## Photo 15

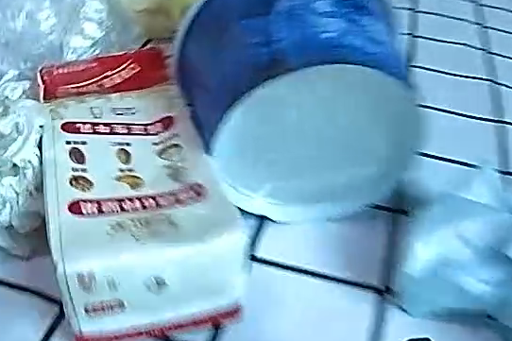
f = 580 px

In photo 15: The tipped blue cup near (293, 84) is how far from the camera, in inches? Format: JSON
{"result_in": 6.1}
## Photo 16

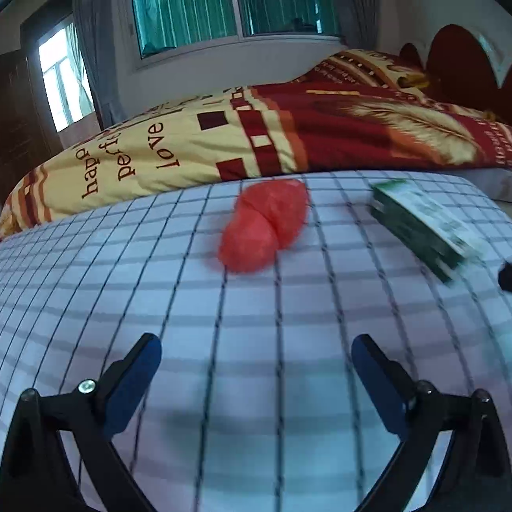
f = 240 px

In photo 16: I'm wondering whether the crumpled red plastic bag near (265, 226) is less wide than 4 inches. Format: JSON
{"result": true}
